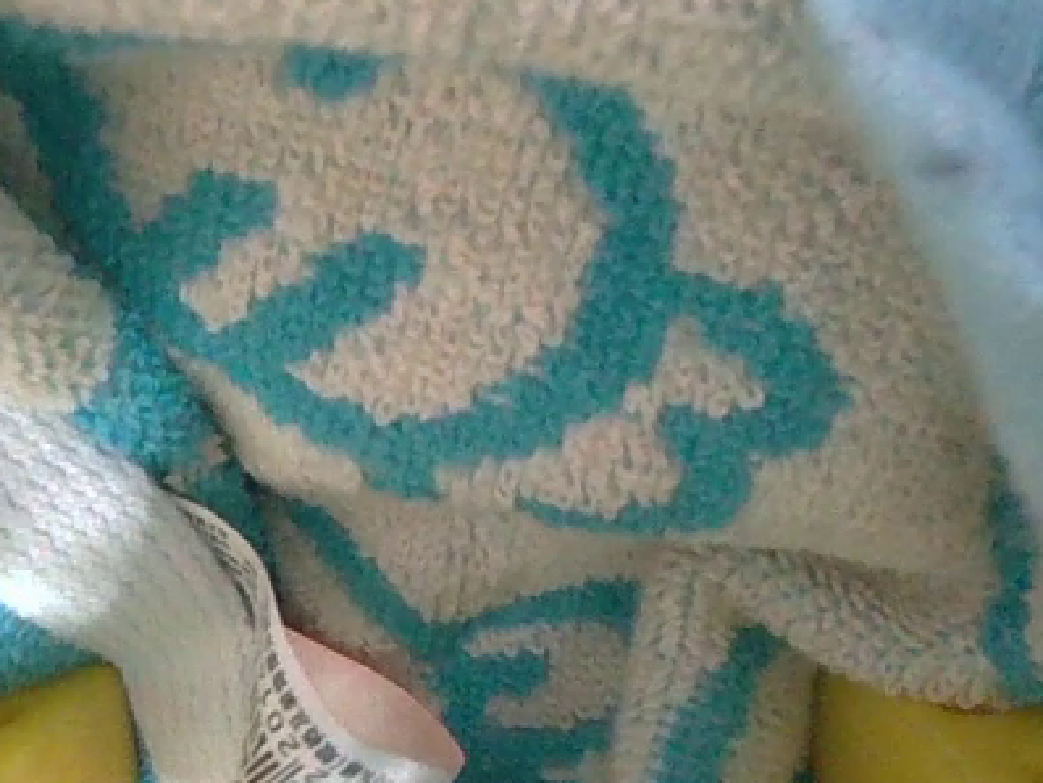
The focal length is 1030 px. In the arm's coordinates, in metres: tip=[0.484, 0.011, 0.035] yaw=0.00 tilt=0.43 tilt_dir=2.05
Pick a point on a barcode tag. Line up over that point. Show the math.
Barcode tag: pixel (332, 765)
Where the gripper would land: (474, 707)
Gap right in the image ≈ -0.009 m
Gap up in the image ≈ 0.000 m
Image right, in the arm's axes = (cos(yaw), sin(yaw)) = (cos(0.00), sin(0.00)) = (1.000, 0.000)
Image up, in the arm's axes = (-sin(yaw), cos(yaw)) = (0.000, 1.000)
Move = gap right * image right + gap up * image up = -0.009 * (1.000, 0.000) + 0.000 * (0.000, 1.000) = (-0.009, 0.000) m
Goal = tip + move = (0.484, 0.011) + (-0.009, 0.000) = (0.475, 0.011) m
Length of the move = sqrt((-0.009)^2 + 0.000^2) = 0.009 m
Lined up before moving (within 0.02 m)? 0.009 < 0.02, so yes
